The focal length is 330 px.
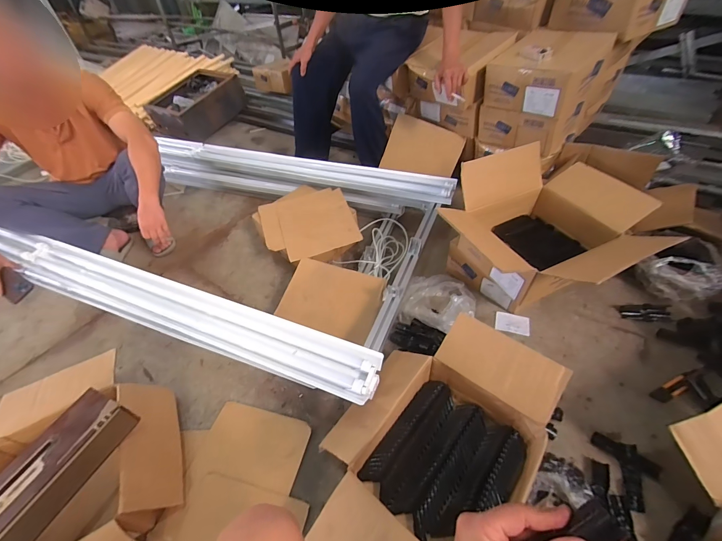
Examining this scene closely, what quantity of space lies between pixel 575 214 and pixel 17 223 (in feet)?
6.09

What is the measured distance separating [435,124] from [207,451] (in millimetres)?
1434

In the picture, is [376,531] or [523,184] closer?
[376,531]

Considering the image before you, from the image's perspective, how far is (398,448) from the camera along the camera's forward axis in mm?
754

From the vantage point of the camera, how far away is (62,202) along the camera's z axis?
4.026ft

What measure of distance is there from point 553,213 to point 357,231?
64.8 cm

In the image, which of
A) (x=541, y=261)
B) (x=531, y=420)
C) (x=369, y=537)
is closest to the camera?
(x=369, y=537)

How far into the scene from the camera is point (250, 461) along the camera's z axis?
77.0 cm

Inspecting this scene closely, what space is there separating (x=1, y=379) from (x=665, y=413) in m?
1.84

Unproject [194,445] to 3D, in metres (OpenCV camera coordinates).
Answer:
(-0.416, 0.436, 0.819)

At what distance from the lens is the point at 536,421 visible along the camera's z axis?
0.69 m

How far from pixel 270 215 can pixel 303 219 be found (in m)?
0.13

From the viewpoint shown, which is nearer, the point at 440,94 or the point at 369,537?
the point at 369,537

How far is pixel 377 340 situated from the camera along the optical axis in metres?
0.82

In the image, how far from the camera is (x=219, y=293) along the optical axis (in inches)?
45.40

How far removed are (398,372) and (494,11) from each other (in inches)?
65.48

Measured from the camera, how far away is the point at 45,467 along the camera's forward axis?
616mm

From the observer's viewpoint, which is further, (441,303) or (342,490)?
(441,303)

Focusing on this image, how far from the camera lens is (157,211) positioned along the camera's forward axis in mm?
1076

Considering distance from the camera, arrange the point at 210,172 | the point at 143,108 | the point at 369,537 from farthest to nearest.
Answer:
the point at 143,108
the point at 210,172
the point at 369,537

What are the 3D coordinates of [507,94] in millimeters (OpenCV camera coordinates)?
(521, -627, 1166)

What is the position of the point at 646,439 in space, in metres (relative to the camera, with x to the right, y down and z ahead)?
(0.667, 0.397, 0.767)

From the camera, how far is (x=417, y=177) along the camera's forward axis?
1290mm
